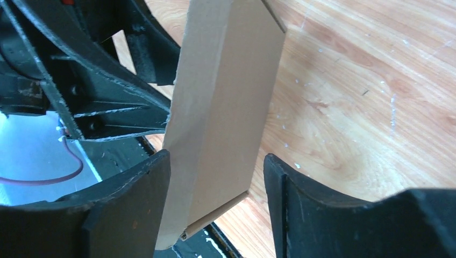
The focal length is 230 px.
Q: What forward distance along the approach axis separates the fingertips from the box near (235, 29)?
Options: 16 centimeters | 4 centimeters | 8 centimeters | 33 centimeters
A: 8 centimeters
Q: In which lateral direction, left or right, does the box sit relative to the gripper?
Options: left | right
A: right
